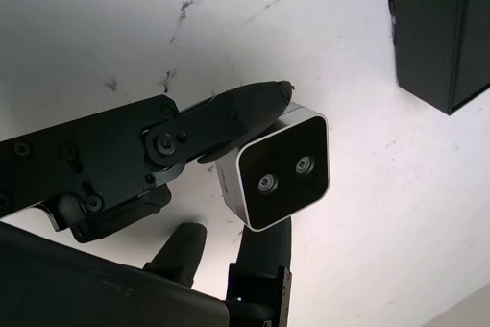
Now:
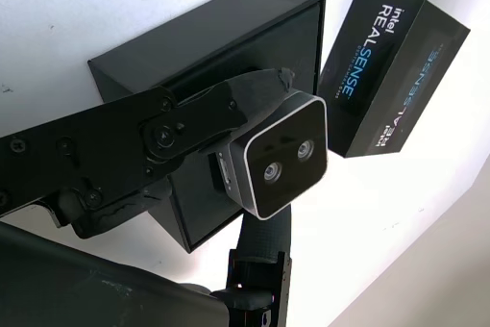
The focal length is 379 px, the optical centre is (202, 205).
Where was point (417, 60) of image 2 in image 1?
out of view
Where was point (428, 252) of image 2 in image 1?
out of view
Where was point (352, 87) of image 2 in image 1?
out of view
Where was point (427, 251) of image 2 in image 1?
out of view
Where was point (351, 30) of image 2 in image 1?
out of view
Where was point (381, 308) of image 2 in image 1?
out of view
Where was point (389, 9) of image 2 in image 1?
out of view
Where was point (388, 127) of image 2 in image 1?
out of view
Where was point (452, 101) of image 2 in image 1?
out of view
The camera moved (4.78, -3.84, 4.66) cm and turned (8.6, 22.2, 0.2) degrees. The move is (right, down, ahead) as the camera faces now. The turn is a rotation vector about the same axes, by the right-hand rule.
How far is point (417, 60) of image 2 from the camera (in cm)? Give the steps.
Match in image 1: out of view, so can't triangulate
Depth by eye ≈ 22.7 cm
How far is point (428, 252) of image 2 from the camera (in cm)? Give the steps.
Match in image 1: out of view, so can't triangulate
Depth by eye ≈ 79.0 cm
